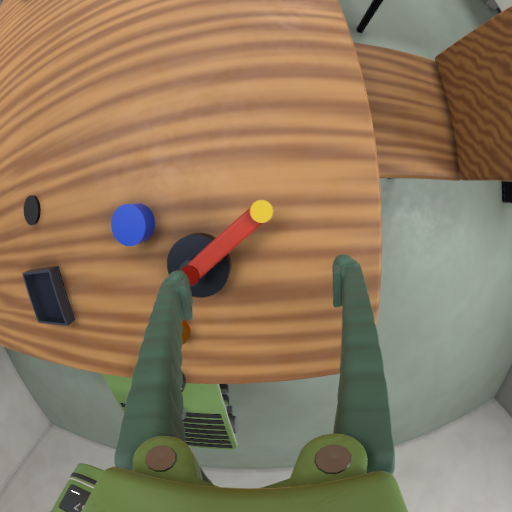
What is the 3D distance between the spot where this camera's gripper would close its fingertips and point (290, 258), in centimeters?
14.4

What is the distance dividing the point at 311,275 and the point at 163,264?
245 millimetres

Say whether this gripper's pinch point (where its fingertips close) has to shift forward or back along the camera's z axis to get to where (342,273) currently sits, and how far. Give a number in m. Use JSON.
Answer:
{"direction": "back", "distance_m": 0.048}

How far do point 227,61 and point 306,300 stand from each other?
0.420m

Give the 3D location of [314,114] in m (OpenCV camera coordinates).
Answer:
(0.090, -0.217, 0.310)

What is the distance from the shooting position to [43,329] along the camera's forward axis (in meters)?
0.435

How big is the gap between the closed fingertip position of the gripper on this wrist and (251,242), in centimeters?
13.8

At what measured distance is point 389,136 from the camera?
0.547 m

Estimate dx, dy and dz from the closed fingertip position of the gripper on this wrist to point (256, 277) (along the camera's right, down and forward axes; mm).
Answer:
(-4, 8, 143)

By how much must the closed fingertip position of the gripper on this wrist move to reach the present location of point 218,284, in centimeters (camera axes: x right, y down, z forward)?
(-6.2, 1.8, 12.4)

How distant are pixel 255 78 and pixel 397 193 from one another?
104.9 cm

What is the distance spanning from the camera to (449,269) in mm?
1130

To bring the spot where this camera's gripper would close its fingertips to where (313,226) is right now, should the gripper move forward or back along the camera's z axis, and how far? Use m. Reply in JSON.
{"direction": "forward", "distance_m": 0.120}

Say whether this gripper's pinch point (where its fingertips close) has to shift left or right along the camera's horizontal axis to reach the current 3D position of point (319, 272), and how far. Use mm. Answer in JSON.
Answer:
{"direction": "right", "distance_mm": 97}

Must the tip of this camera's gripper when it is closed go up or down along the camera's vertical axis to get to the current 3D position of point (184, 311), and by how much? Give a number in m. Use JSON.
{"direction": "down", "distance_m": 0.023}

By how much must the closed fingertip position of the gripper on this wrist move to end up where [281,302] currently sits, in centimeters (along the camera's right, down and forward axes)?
(3.7, 5.1, 15.2)

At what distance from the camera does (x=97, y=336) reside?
0.423 metres

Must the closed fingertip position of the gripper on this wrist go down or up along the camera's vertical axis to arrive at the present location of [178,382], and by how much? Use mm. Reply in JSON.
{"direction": "down", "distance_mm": 39}

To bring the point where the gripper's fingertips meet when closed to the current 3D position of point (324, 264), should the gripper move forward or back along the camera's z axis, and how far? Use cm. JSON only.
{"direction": "forward", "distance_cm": 13.4}

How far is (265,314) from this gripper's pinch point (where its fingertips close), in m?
0.175
